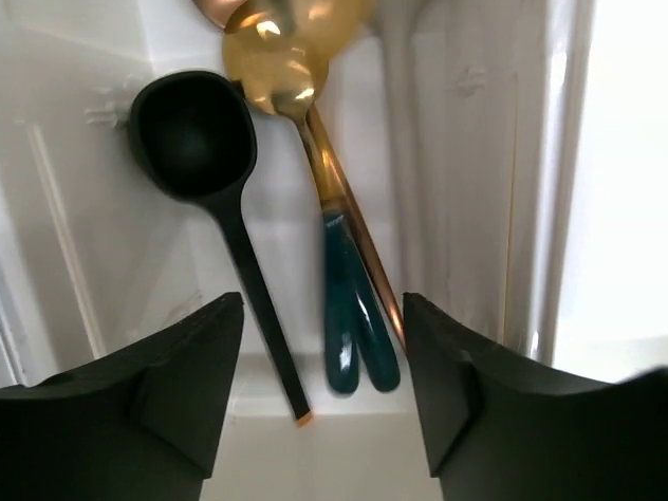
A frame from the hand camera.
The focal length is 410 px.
camera-to-pixel column 179, row 236 distance: 0.189 metres
pixel column 387, row 133 observed depth: 0.174 metres
depth reading for pixel column 437, row 225: 0.181 metres
range pixel column 179, row 236 to pixel column 91, row 407: 0.137 metres
closer to camera (pixel column 645, row 277 vs pixel column 551, row 375): Pixel column 551, row 375
pixel column 389, row 40 range from camera: 0.160 metres
camera-to-pixel column 91, row 407 distance: 0.060 metres
